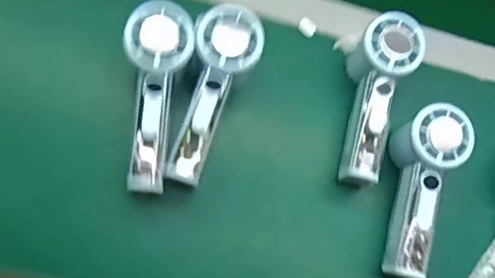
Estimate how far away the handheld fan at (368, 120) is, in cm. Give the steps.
Edges: (401, 12), (340, 182)
Actual size ≈ 17.1 cm
Apparent size = sqrt((401 - 340)^2 + (182 - 12)^2) = 181 px
Focal length ≈ 490 px
Depth = focal length * actual size / apparent size = 490 * 17.1 / 181 = 46.3 cm
